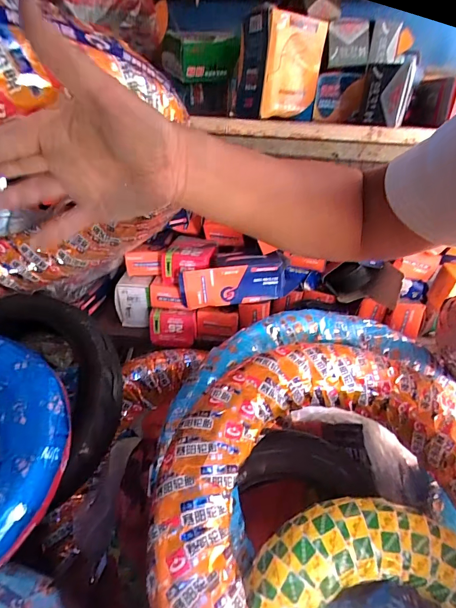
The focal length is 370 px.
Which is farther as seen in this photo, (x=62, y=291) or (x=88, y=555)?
(x=62, y=291)

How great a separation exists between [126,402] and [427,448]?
45.1 cm

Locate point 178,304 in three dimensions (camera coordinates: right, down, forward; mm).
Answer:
(-92, 1, 672)

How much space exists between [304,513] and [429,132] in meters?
0.508

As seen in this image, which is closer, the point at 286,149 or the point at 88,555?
the point at 286,149

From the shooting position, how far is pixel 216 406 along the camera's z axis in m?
0.440

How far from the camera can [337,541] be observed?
0.414m

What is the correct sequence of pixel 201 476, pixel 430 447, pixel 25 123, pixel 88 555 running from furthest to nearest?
pixel 88 555 → pixel 430 447 → pixel 201 476 → pixel 25 123

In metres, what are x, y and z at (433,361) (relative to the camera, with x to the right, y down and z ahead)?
(0.321, 0.089, 0.572)

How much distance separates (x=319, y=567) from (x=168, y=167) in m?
0.436

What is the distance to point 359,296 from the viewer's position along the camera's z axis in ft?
2.207

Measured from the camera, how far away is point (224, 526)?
14.42 inches

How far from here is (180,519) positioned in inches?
14.30

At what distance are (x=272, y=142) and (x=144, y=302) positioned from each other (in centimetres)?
36.5

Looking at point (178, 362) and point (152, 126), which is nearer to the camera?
point (152, 126)

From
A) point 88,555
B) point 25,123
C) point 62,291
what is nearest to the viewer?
point 25,123

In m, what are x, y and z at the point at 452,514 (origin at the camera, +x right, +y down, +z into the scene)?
(0.313, 0.293, 0.509)

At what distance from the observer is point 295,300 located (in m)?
0.703

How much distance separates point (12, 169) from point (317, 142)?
14.69 inches

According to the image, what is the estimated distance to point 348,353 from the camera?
51.1 cm

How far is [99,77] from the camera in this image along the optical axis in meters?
0.213

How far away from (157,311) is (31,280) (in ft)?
0.700

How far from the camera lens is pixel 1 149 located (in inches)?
9.85
